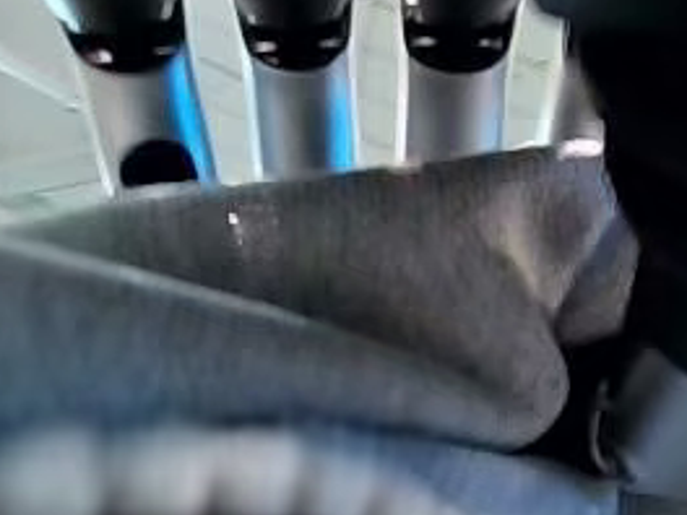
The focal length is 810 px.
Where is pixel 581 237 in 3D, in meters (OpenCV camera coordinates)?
(0.028, -0.002, 0.094)

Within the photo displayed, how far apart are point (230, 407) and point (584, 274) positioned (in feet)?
0.14

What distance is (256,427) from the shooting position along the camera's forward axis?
76mm

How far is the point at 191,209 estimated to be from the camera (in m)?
0.09

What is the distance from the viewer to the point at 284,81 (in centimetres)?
13.3

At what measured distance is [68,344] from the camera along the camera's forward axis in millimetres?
73

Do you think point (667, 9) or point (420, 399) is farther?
point (420, 399)

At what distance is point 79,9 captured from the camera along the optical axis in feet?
0.35

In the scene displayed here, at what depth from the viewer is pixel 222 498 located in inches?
2.89

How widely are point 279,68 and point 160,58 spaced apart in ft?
0.06

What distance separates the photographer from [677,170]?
0.209ft

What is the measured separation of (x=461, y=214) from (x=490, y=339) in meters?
0.01

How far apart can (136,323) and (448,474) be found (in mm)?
34

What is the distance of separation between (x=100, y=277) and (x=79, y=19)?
45 millimetres

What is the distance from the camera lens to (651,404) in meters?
0.08

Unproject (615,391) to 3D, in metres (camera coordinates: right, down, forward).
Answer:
(0.030, 0.015, 0.087)

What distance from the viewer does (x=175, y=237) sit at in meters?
0.09

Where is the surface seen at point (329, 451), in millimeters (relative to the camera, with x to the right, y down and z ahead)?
(-1, 19, 77)
